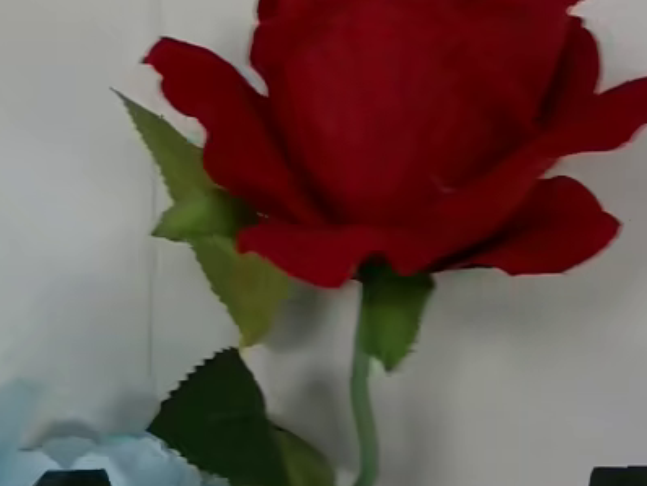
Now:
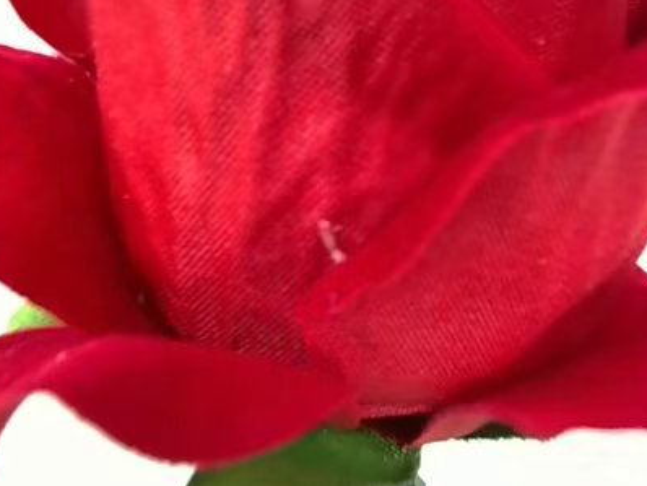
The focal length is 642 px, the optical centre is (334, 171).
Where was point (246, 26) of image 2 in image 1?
moved
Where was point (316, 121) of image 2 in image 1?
moved
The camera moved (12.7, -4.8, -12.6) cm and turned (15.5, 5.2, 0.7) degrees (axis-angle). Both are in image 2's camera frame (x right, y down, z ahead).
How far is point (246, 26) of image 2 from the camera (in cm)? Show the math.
In image 1: it moved, so can't triangulate
Depth ≈ 6.9 cm
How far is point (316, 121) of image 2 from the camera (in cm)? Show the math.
In image 1: it moved, so can't triangulate
Depth ≈ 7.2 cm
